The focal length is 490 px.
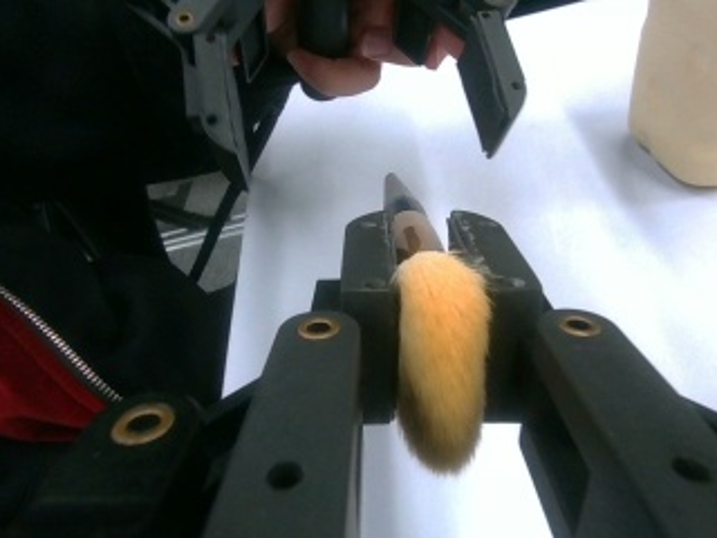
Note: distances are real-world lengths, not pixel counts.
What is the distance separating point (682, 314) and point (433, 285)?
21.3 centimetres

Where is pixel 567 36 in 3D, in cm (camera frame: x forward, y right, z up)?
(41.8, 18.5, 20.5)

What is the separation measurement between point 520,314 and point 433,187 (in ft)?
0.880

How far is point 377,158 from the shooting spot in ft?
1.221

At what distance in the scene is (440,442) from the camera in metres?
0.073

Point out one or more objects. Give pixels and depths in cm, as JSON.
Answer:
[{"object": "pale orange bristles", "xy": [442, 346], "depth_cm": 7.2}]

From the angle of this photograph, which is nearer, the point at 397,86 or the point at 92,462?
the point at 92,462

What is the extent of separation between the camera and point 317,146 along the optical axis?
0.403 meters

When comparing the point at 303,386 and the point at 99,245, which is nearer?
the point at 303,386

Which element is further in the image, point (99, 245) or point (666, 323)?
point (99, 245)

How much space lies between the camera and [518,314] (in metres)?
0.075

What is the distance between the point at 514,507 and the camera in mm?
195

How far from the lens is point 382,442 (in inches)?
8.96

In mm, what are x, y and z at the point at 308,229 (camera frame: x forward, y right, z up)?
(339, -34, 27)

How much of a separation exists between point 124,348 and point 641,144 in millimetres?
334

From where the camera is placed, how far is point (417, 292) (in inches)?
3.02

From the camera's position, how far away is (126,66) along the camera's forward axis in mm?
309

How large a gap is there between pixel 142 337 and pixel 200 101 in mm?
186
